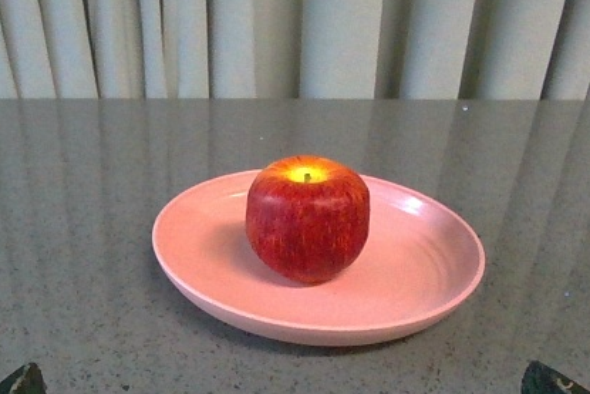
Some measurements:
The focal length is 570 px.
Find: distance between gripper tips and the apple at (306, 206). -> 20.4 centimeters
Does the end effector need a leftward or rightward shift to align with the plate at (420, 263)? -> Right
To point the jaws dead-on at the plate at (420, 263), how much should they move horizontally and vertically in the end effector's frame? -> 11.4 centimeters to the right and 11.3 centimeters down
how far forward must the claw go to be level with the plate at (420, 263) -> 22.3 centimeters
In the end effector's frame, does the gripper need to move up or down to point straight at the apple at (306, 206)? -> Down
